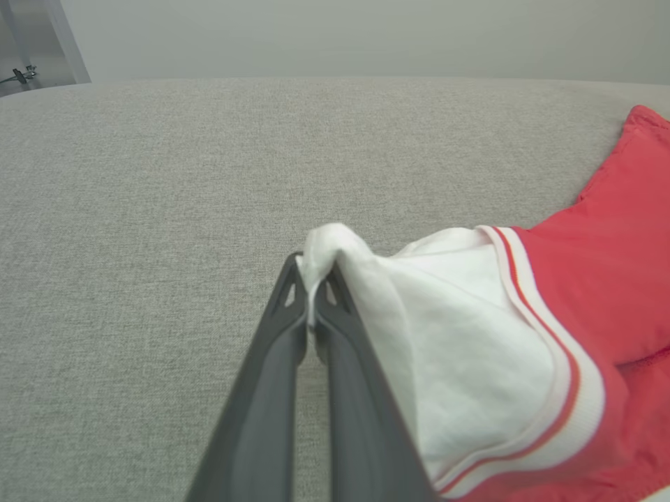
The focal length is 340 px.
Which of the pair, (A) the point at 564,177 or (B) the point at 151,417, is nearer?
(B) the point at 151,417

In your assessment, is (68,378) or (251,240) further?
(251,240)

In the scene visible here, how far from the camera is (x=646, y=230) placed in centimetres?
22.4

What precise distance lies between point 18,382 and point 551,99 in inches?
19.44

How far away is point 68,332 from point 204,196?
0.111 metres

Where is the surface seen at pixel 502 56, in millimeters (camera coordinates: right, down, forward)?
(288, -335, 597)

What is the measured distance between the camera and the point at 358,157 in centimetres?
25.7

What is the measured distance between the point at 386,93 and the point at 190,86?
20.6 cm

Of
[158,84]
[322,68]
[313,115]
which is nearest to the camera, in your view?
[313,115]

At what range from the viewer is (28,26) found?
4.816 ft

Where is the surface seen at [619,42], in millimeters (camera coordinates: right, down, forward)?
(488, -359, 596)

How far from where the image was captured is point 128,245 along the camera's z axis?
7.38 inches

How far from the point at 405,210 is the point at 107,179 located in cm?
20.8

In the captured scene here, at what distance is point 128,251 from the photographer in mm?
185

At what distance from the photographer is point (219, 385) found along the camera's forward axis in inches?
5.82

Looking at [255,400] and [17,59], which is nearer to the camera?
[255,400]

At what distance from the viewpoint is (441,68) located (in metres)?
0.603

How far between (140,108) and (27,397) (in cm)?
26.2

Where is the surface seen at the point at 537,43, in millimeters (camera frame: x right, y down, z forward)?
(341, -352, 587)

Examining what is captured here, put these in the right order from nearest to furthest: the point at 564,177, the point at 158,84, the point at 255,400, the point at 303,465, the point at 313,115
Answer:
1. the point at 255,400
2. the point at 303,465
3. the point at 564,177
4. the point at 313,115
5. the point at 158,84

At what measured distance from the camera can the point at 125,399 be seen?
139 millimetres

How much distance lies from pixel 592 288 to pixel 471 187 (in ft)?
0.313

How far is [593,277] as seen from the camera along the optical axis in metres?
0.189
